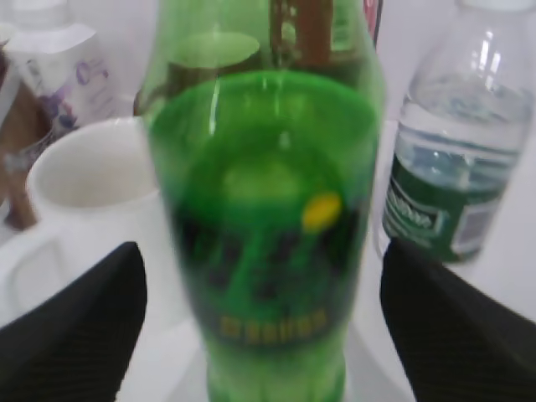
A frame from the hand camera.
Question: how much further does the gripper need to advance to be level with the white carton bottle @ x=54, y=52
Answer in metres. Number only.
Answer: 0.285

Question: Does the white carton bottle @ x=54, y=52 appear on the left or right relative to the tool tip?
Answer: left

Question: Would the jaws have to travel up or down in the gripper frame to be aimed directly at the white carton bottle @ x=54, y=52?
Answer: up

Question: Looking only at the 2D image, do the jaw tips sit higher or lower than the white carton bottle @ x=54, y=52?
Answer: lower

